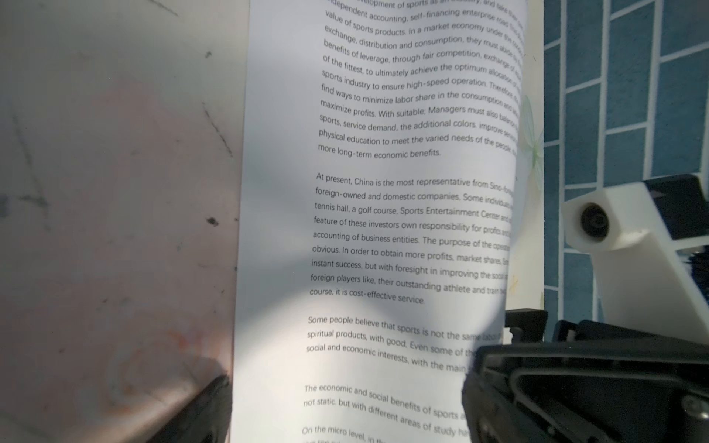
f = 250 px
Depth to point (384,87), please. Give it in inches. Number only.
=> 4.8
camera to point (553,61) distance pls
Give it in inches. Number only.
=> 13.4
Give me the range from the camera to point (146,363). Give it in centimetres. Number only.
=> 8.0
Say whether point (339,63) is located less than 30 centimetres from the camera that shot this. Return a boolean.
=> true
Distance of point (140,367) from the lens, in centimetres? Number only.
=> 7.9
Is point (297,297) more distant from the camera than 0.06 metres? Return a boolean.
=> true
